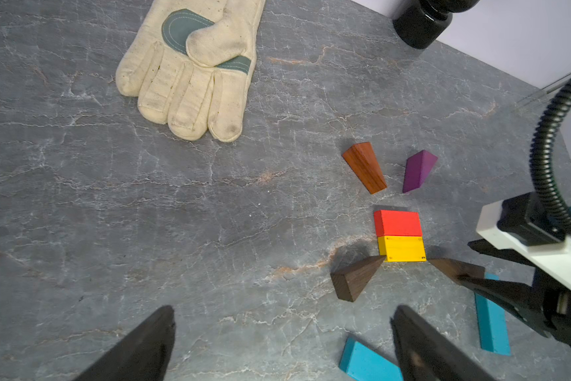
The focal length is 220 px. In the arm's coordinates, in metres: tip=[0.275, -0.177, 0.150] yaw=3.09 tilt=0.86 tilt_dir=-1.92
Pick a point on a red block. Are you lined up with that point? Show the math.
Red block: at (394, 223)
Going straight down, the gripper lands at: (233, 295)
Offset right in the image ≈ 0.191 m
Offset up in the image ≈ 0.075 m
Image right, in the arm's axes = (cos(yaw), sin(yaw)) = (cos(3.09), sin(3.09)) = (-0.999, 0.052)
Image up, in the arm's axes = (-sin(yaw), cos(yaw)) = (-0.052, -0.999)
Move = offset right × image right + offset up × image up = 0.191 × (-0.999, 0.052) + 0.075 × (-0.052, -0.999) = (-0.195, -0.065) m
Goal = tip + move = (0.275, -0.177) + (-0.195, -0.065) = (0.080, -0.242) m
Distance to move = √((-0.195)² + (-0.065)²) = 0.206 m
Lined up (within 0.02 m)? 0.206 ≥ 0.02, so no
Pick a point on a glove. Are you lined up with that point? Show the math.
Glove: at (189, 60)
Going straight down, the gripper lands at: (233, 295)
Offset right in the image ≈ -0.070 m
Offset up in the image ≈ 0.243 m
Image right, in the arm's axes = (cos(yaw), sin(yaw)) = (cos(3.09), sin(3.09)) = (-0.999, 0.052)
Image up, in the arm's axes = (-sin(yaw), cos(yaw)) = (-0.052, -0.999)
Move = offset right × image right + offset up × image up = -0.070 × (-0.999, 0.052) + 0.243 × (-0.052, -0.999) = (0.057, -0.246) m
Goal = tip + move = (0.275, -0.177) + (0.057, -0.246) = (0.332, -0.423) m
Distance to move = √(0.057² + (-0.246)²) = 0.253 m
Lined up (within 0.02 m)? 0.253 ≥ 0.02, so no
